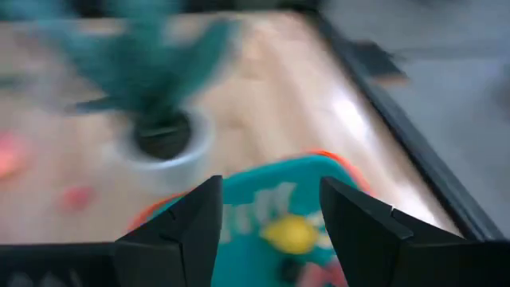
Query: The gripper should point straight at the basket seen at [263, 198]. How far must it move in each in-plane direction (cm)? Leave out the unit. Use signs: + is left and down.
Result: (0.1, 10.8)
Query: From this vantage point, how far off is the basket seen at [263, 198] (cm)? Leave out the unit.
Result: 29.7
